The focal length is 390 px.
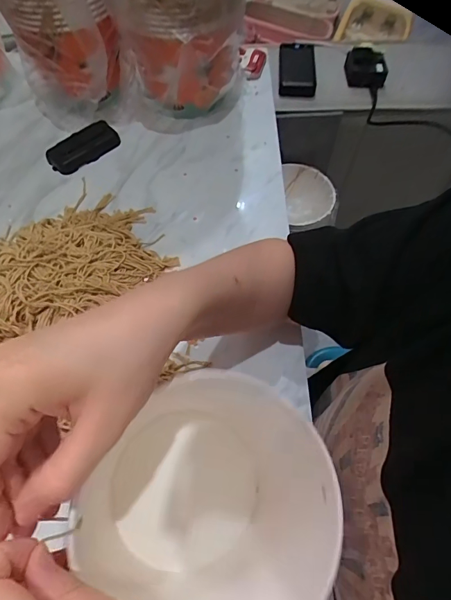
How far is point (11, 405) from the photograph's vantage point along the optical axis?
17.3cm

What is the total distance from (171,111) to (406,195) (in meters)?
0.60

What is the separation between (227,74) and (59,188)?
11.45 inches

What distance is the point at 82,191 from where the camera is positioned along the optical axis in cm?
55.8

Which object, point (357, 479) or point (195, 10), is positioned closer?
point (357, 479)

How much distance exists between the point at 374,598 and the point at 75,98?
676 mm

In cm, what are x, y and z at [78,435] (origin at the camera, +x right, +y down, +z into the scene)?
(-7.1, 6.5, 18.9)

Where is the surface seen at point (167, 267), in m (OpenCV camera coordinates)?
(-0.072, -0.040, 0.491)

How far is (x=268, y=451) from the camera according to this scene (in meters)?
0.37

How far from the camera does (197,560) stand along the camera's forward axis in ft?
1.07

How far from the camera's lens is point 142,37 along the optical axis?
501mm

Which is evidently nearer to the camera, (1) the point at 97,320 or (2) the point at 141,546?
(1) the point at 97,320

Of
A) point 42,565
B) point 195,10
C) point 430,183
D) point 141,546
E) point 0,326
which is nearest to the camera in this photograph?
point 42,565

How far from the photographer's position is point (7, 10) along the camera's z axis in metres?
0.52

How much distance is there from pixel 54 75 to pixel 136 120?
129 mm

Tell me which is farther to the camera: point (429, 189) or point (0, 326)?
point (429, 189)

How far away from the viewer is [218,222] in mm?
533

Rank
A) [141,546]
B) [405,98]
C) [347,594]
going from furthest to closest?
[405,98] > [141,546] > [347,594]

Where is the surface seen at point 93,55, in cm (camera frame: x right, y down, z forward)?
(-18.1, -33.5, 53.8)

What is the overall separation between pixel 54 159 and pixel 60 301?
28.2 centimetres

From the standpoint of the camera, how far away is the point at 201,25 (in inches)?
19.08

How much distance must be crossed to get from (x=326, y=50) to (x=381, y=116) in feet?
0.81

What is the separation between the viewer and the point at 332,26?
1.09m
